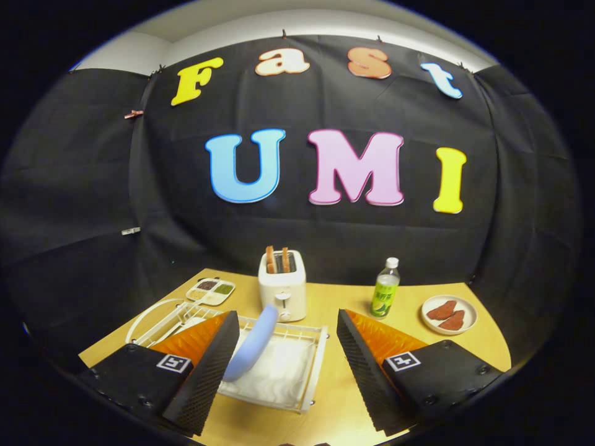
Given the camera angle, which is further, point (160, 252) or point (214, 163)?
point (160, 252)

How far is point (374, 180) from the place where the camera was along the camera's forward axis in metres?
0.648

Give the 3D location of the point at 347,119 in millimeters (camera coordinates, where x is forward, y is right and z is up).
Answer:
(601, 174, 412)

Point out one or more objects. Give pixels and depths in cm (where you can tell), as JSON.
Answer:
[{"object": "white toaster", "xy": [282, 286], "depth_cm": 44.8}, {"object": "white wire dish rack", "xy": [315, 365]}, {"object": "green-labelled bottle", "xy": [385, 288], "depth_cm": 45.2}, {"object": "wooden table", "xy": [342, 396]}, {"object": "small divided tray", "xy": [211, 291], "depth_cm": 58.7}, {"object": "light blue plate", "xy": [255, 344]}]

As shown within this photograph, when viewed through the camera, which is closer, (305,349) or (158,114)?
(305,349)

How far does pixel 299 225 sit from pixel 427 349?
25.69 inches

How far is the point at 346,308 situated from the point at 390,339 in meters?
0.528

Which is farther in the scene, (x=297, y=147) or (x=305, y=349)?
(x=297, y=147)

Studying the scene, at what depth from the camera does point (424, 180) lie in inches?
24.89

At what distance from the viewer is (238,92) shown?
594 millimetres

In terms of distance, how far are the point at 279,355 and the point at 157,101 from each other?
3.960 ft

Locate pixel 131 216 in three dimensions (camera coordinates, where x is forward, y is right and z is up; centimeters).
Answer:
(68.6, -74.5, 4.4)

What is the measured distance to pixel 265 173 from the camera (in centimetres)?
67.0

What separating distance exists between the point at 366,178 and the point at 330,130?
0.223 metres

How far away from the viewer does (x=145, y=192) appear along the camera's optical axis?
2.293 feet

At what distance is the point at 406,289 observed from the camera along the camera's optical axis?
2.091ft

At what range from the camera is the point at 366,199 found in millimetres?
669

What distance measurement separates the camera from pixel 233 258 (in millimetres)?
767
